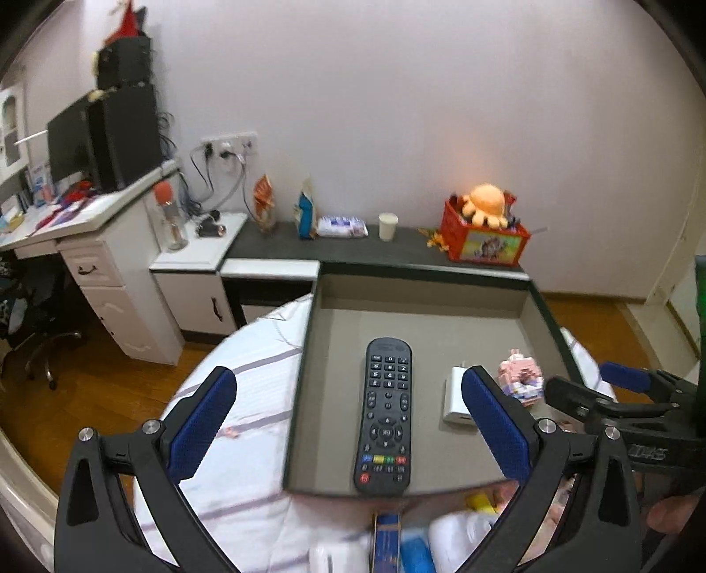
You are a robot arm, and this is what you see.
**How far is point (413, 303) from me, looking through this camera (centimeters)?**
32.0

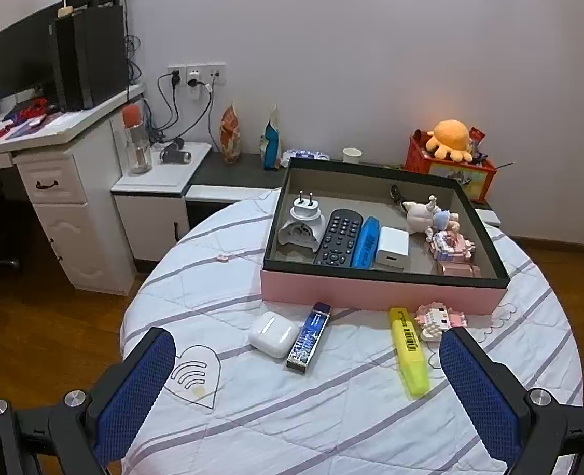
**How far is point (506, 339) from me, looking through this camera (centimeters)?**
29.8

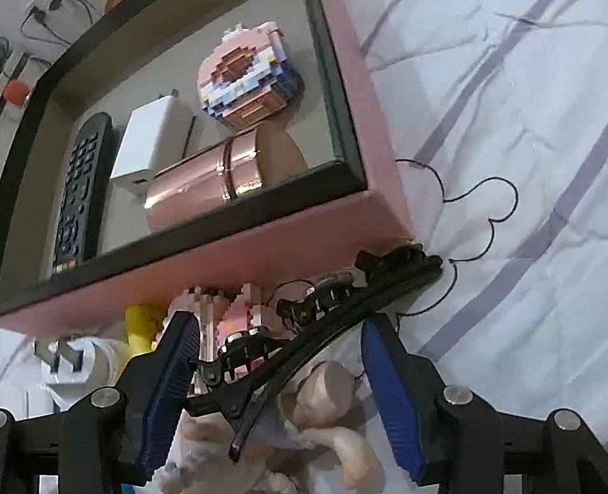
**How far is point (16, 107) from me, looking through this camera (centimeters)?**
89.4

